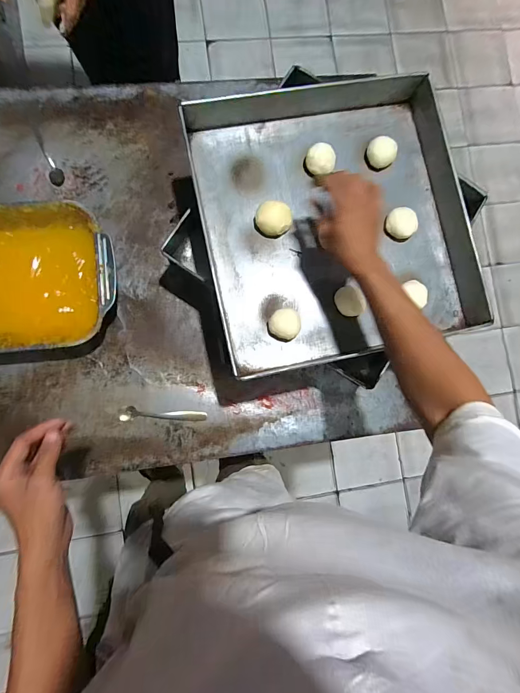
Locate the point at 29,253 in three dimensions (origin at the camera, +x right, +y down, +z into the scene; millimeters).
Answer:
(-427, -173, 611)

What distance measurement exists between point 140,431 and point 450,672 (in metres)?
0.591

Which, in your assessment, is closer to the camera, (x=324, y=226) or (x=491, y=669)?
(x=491, y=669)

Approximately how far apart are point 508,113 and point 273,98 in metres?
1.624

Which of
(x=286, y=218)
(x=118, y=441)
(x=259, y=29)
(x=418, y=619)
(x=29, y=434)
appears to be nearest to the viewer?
(x=418, y=619)

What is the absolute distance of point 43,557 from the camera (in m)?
0.344

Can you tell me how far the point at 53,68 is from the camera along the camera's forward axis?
1.295 m

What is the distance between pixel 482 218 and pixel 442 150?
3.919ft

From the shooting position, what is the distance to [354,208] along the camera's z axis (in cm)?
46.9

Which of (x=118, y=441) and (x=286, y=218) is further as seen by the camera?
(x=118, y=441)

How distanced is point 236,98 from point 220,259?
0.898 feet

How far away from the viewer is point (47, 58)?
50.77 inches

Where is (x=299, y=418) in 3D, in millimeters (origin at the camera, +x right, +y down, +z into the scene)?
(82, 150, 686)

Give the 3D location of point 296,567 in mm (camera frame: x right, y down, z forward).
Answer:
(32, 193, 289)

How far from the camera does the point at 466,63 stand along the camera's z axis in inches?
61.94

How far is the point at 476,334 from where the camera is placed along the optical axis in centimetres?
150.1

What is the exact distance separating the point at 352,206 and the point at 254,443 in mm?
471

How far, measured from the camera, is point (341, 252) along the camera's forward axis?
0.471 meters

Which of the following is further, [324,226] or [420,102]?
[420,102]

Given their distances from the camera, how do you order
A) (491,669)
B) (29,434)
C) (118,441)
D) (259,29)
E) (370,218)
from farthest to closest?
1. (259,29)
2. (118,441)
3. (370,218)
4. (29,434)
5. (491,669)

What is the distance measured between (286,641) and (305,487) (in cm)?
126.9

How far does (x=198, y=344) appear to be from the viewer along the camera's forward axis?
26.58 inches

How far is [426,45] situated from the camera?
1.537 meters
